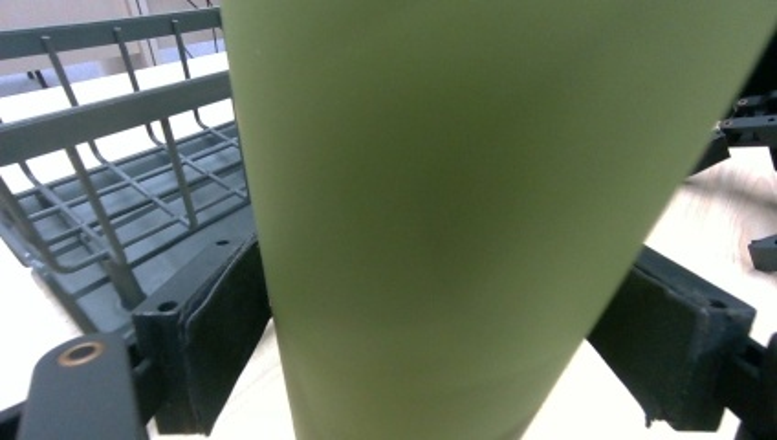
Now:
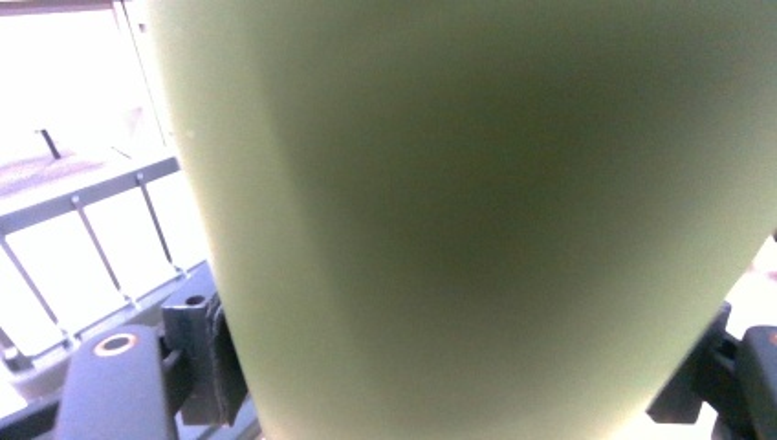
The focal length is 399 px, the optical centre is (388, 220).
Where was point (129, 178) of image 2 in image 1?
[105, 30]
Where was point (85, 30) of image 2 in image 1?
out of view
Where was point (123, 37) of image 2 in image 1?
out of view
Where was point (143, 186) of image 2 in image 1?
[122, 44]
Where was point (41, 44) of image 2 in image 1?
out of view
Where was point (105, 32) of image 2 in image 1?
out of view
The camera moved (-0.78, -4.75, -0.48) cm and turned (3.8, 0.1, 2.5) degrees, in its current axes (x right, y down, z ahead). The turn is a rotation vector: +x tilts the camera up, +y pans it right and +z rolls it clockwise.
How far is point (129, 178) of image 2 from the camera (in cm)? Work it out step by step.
In image 1: (105, 30)
Lens distortion: small
Corrected for the turn = (105, 30) rotated by (-3.8, -0.1, -2.5) degrees = (105, 73)
Parallax in y = 73 − 178 = -105 px
Pixels from centre = 73 − 220 = -147 px
Depth = (focal length × move down − pixels from centre × move ahead) ÷ parallax = (399 × (-4.75) − (-147) × (-0.48)) ÷ (-105) = (-1895.25 − 70.56) ÷ (-105) = -1965.81 ÷ (-105) = 18.7 cm
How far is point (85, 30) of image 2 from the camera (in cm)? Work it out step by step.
In image 1: out of view, so can't triangulate
Depth by eye ≈ 127.8 cm
